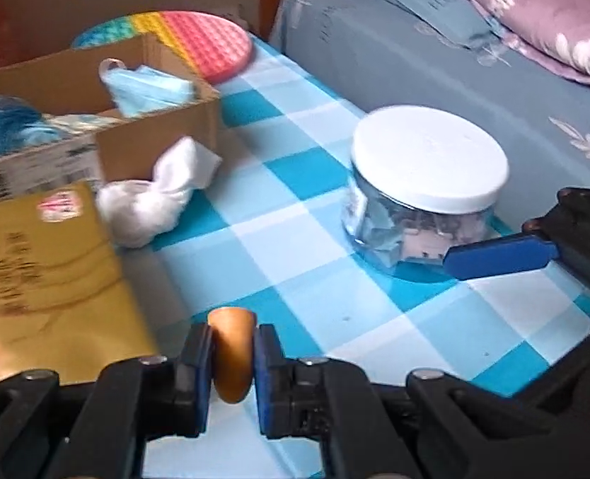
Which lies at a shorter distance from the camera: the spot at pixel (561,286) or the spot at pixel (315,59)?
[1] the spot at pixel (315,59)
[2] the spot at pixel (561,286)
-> 2
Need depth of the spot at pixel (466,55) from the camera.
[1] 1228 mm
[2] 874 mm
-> 2
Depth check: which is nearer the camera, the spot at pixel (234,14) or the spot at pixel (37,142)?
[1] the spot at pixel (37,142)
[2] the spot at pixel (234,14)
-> 1
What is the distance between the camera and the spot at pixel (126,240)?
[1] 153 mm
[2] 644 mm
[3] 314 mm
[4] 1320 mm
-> 3
